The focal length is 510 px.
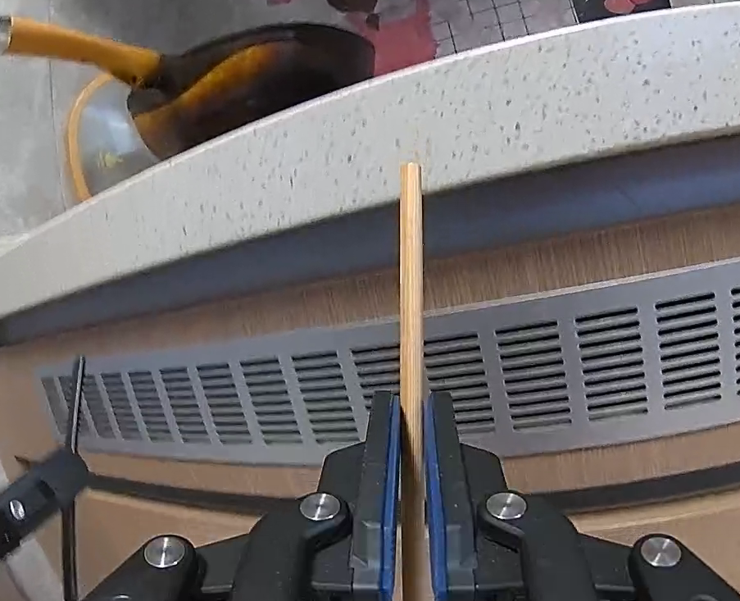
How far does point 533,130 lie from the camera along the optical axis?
18.0cm

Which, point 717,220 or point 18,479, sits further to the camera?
point 717,220

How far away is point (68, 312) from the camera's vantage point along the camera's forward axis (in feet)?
1.177

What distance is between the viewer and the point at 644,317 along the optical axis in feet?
0.654

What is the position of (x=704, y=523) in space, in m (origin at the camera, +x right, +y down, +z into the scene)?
(0.175, 0.123, 0.206)

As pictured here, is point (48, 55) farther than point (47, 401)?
No

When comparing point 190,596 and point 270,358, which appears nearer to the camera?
point 190,596

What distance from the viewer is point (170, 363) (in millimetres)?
315

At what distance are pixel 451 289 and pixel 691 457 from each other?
148mm

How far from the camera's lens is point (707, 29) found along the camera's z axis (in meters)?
0.142

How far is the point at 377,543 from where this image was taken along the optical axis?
7.3 cm

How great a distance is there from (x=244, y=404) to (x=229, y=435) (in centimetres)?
3.0

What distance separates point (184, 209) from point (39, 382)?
0.294m

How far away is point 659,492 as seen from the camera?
0.219m

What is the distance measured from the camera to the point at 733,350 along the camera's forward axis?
185mm

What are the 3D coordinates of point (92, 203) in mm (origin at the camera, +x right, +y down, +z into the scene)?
(-179, -59, 283)

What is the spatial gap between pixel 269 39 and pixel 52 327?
331 mm

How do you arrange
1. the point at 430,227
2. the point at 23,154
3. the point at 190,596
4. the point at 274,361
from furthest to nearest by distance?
the point at 23,154, the point at 274,361, the point at 430,227, the point at 190,596

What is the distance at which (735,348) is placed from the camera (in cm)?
18.5

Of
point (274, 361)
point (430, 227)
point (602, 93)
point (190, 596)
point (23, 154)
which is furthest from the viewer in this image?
point (23, 154)

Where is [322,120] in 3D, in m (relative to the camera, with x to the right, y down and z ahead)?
(-0.022, -0.079, 0.213)

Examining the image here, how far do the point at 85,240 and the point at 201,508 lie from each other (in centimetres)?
21.6

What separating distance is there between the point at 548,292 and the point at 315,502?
166 millimetres
